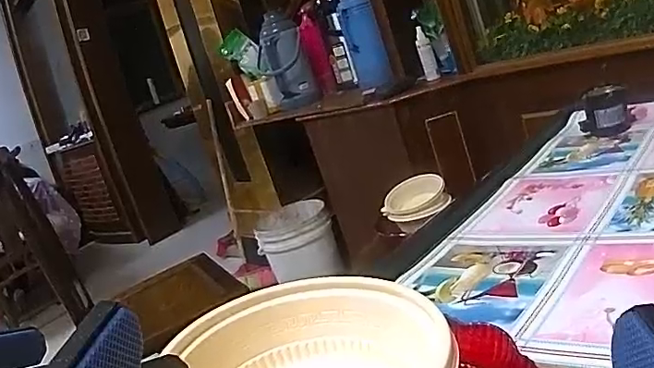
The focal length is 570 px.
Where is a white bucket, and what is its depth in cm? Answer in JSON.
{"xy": [294, 237], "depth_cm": 204.7}
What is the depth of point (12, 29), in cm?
424.9
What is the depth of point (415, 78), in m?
1.82
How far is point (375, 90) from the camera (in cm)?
186.7
